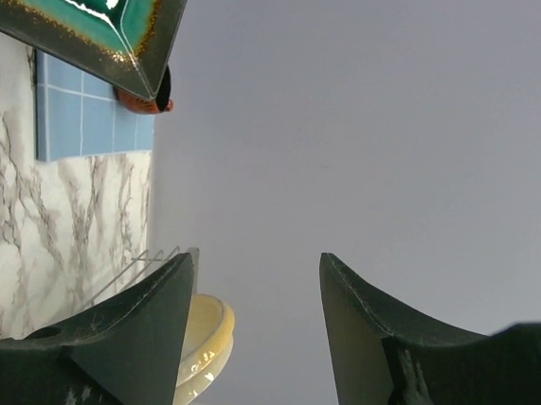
How far off is the surface at (x=333, y=189) from whoever took this picture, in millimetres? Number only.
=> 681
Less than 300 mm from the camera: is that where the surface at (x=450, y=233) is? Yes or no?
=> no
Please report the distance between the lens and the surface at (x=66, y=342). (Unit: millimetres) Number only.
=> 66
From where this photo was taken, how far away is the surface at (x=387, y=315), in millimetres? Number only.
=> 83
Could you check if the surface at (x=489, y=69) is closer to the camera than 370 mm? Yes or no?
=> no
